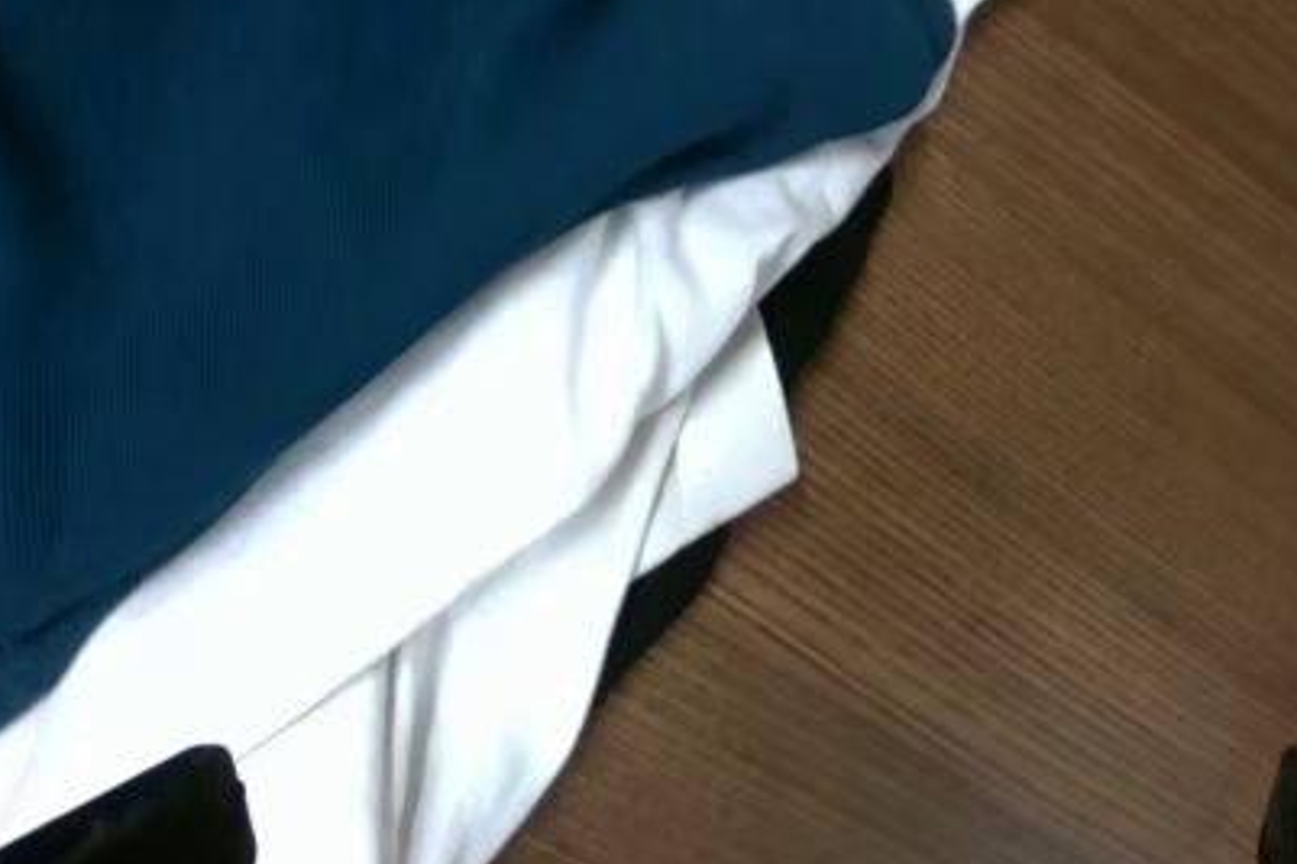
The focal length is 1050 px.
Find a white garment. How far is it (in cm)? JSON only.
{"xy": [363, 639], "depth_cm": 16.7}
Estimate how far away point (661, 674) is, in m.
0.203
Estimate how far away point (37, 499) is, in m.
0.155
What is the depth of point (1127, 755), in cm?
22.5
